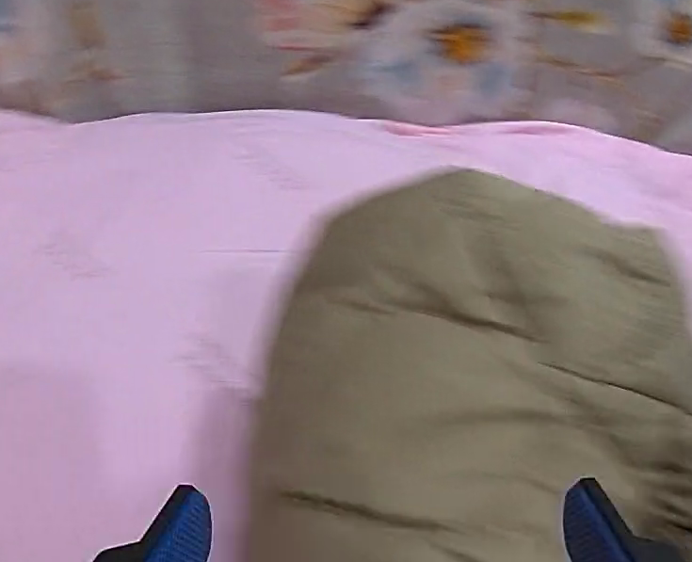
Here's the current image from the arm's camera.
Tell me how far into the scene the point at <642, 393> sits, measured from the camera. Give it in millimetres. 202mm
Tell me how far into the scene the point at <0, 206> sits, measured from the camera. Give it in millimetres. 523mm
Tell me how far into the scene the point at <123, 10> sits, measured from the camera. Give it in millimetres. 601mm
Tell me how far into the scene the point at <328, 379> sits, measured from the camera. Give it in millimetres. 232mm
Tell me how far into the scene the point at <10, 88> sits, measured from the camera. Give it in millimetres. 650mm
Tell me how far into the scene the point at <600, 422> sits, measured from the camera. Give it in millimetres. 200mm
